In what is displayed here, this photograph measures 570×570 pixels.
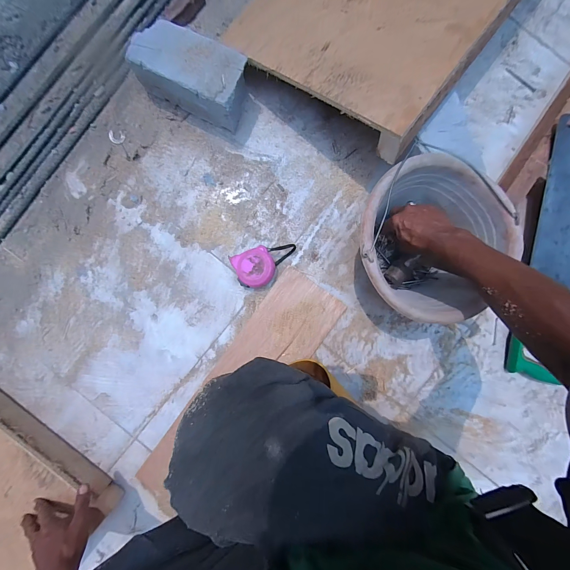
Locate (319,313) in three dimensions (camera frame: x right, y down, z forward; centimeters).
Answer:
(7.2, 5.9, 59.6)

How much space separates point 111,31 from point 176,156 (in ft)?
0.986

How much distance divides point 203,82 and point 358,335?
566mm

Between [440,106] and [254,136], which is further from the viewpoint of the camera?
[254,136]

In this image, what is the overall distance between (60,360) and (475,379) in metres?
0.872

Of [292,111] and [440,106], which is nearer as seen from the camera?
[440,106]

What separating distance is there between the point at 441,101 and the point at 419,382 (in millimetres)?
538

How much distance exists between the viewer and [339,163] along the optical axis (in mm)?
619

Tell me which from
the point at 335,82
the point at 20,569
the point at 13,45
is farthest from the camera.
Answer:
the point at 13,45

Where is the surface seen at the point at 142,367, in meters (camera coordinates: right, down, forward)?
(-0.298, 0.173, 0.605)

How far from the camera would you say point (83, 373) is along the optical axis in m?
0.608

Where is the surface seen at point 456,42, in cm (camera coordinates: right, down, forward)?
(26.9, -37.9, 45.2)

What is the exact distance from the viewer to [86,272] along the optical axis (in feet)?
1.992

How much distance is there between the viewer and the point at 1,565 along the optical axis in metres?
0.531

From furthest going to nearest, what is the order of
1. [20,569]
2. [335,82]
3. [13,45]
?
[13,45] → [20,569] → [335,82]

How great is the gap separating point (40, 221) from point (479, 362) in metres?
0.972

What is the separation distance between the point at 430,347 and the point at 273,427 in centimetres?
50.1

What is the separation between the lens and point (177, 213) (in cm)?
61.5

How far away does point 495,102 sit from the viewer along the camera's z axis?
630 mm

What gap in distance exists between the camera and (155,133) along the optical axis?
0.616 metres

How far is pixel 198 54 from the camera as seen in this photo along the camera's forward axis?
0.518 meters

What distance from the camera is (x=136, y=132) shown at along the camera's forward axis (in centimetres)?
61.5
